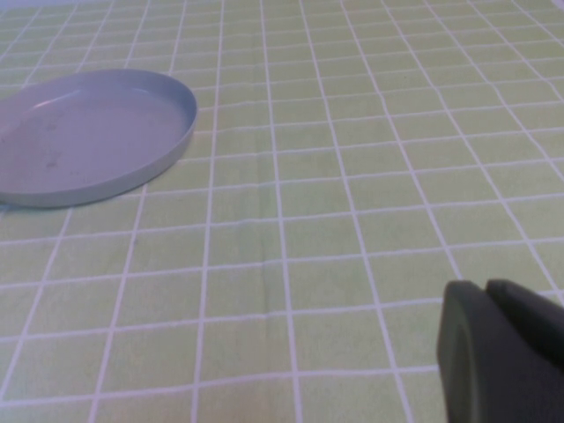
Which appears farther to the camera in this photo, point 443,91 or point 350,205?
point 443,91

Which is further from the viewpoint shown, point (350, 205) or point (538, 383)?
point (350, 205)

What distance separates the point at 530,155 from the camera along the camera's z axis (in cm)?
40.1

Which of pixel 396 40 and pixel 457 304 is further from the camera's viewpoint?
pixel 396 40

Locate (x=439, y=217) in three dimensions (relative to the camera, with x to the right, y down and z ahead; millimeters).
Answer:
(105, -4, 356)

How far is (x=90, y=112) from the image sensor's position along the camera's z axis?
49.4 cm

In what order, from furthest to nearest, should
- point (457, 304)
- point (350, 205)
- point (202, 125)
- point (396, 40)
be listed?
point (396, 40)
point (202, 125)
point (350, 205)
point (457, 304)

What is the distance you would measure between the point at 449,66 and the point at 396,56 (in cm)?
5.6

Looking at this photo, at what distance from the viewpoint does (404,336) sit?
28.5cm

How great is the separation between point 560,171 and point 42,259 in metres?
0.360

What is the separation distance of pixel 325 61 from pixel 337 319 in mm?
337

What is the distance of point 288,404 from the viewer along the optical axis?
0.259 metres

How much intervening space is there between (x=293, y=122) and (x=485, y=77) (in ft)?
0.620

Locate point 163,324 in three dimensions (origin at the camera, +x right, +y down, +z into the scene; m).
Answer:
(-0.066, 0.057, 0.302)

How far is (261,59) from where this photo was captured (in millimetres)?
564

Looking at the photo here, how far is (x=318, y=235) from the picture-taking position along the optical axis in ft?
1.149

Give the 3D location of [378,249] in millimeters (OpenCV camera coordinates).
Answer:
(62, 17, 337)

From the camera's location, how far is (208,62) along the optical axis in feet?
1.865

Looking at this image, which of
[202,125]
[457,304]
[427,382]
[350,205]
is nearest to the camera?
[457,304]

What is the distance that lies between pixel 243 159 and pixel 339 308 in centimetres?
16.9

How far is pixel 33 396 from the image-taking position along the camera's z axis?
272 mm

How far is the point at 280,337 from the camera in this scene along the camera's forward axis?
0.290 metres

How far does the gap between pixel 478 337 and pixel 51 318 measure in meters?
0.278
